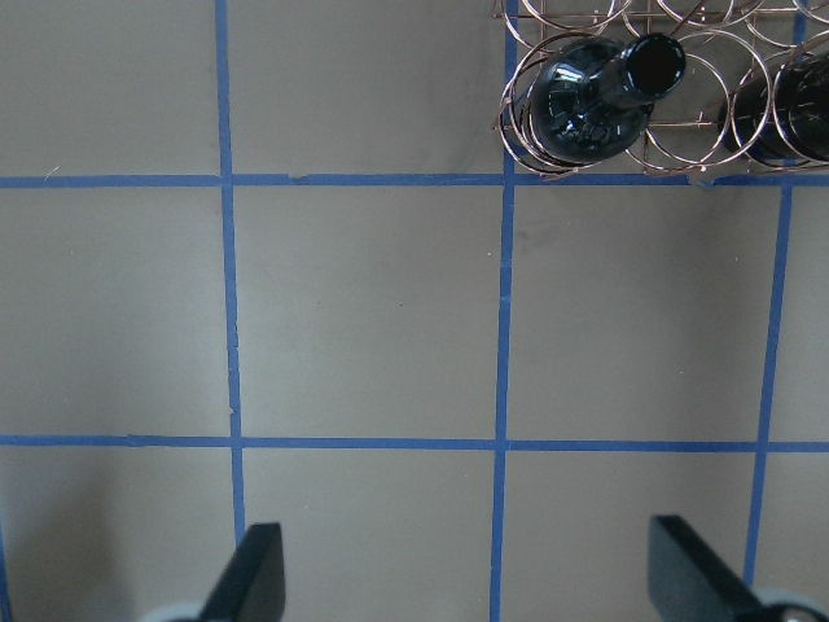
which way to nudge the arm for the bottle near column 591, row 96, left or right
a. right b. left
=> a
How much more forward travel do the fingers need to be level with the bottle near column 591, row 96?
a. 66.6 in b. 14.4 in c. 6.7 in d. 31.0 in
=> c
